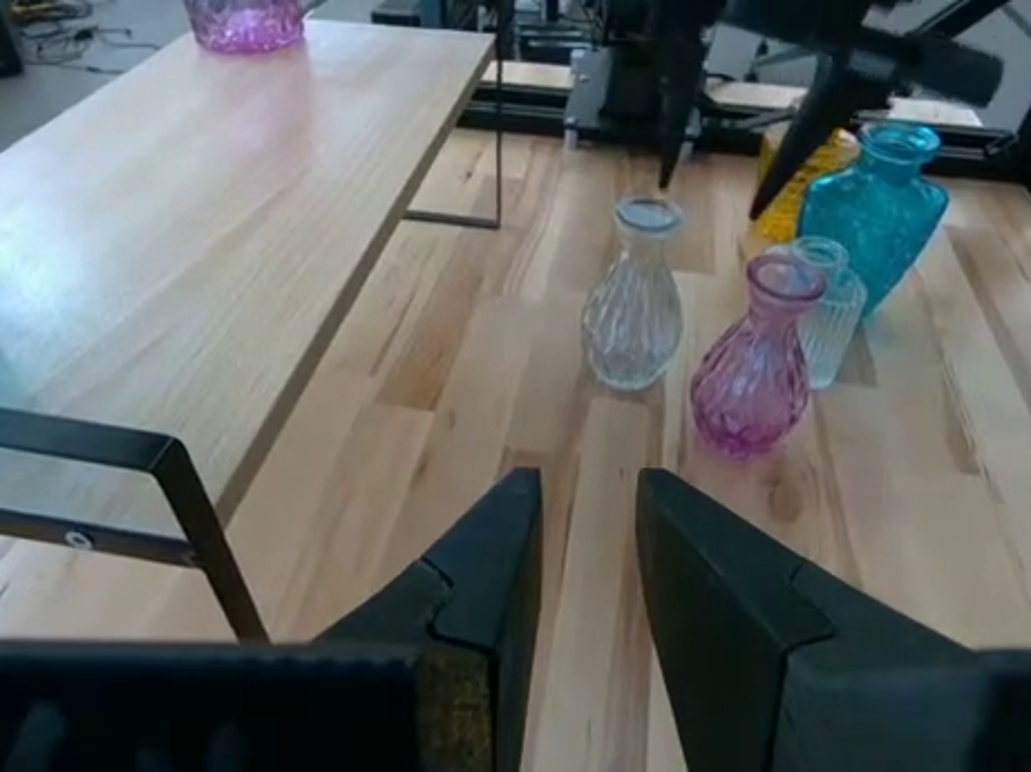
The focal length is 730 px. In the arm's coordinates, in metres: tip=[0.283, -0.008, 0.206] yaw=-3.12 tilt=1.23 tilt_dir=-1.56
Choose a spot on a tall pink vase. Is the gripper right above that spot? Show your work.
Tall pink vase: pixel (256, 12)
Spot straight below the gripper: below the image
Offset right in the image: about -0.175 m
Offset up in the image: about 0.402 m
Image right, in the arm's axes = (cos(yaw), sin(yaw)) = (cos(-3.12), sin(-3.12)) = (-1.000, -0.022)
Image up, in the arm's axes = (-sin(yaw), cos(yaw)) = (0.022, -1.000)
Move = offset right * image right + offset up * image up = -0.175 * (-1.000, -0.022) + 0.402 * (0.022, -1.000) = (0.184, -0.398) m
Target = tip + move = (0.283, -0.008) + (0.184, -0.398) = (0.467, -0.406) m
Length of the move = sqrt(0.184^2 + (-0.398)^2) = 0.438 m
Lined up (within 0.02 m)? 0.438 >= 0.02, so no
